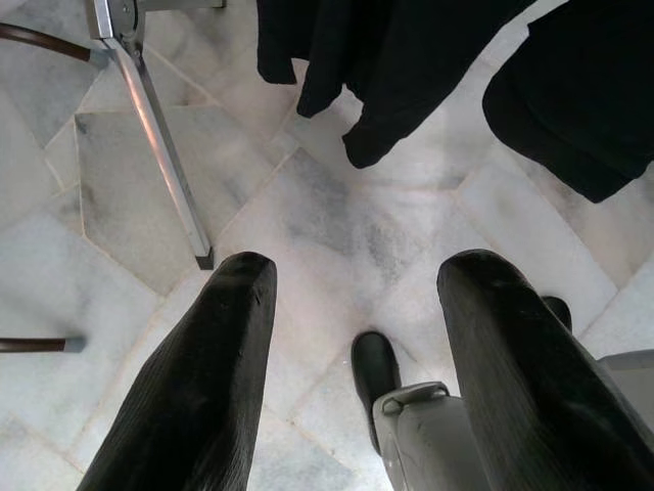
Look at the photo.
Pixel <479, 159> sits 686 mm from the camera.
The Euclidean distance from pixel <479, 159> to pixel <423, 151> measures 93 mm.
Relative to the camera, pixel <412, 323> sits at a depth of 659 mm.
